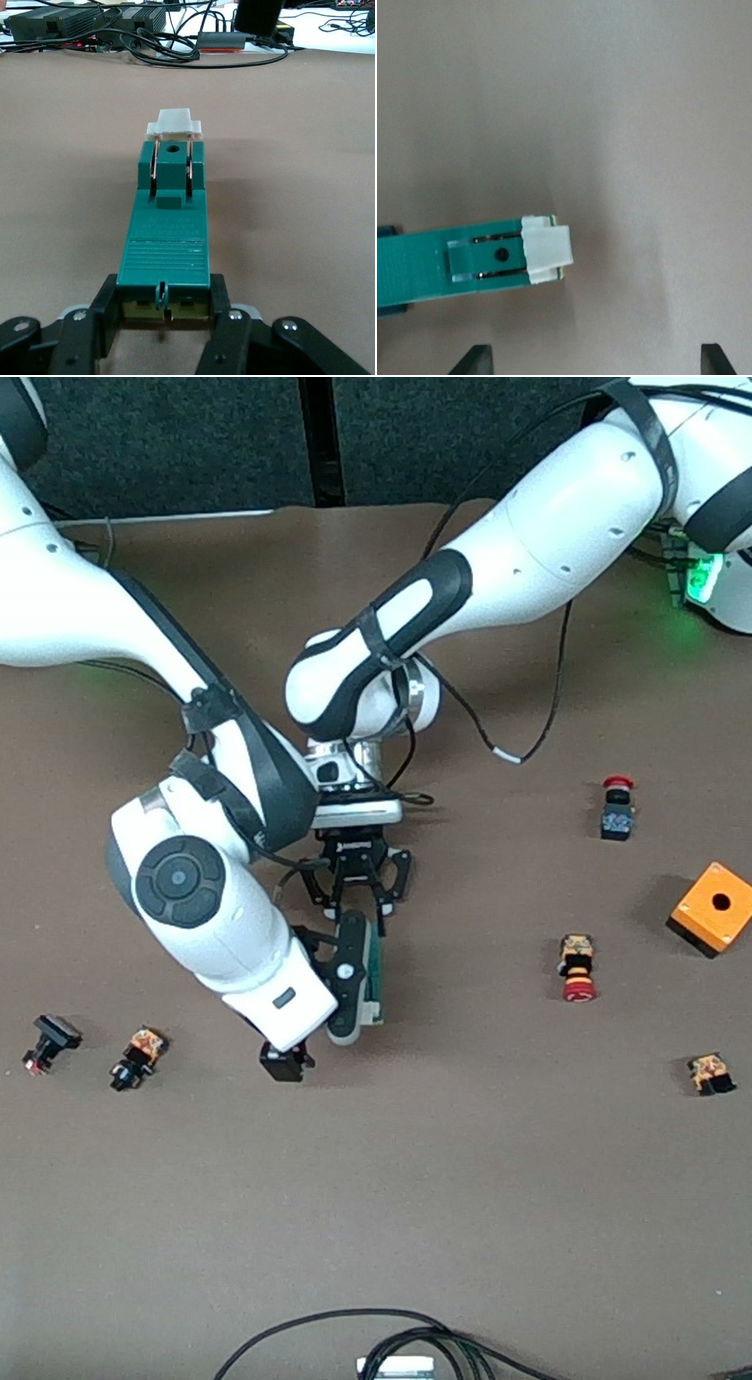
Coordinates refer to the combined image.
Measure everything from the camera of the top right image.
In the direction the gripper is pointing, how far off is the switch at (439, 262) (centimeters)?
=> 6.7
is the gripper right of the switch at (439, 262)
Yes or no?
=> Yes.
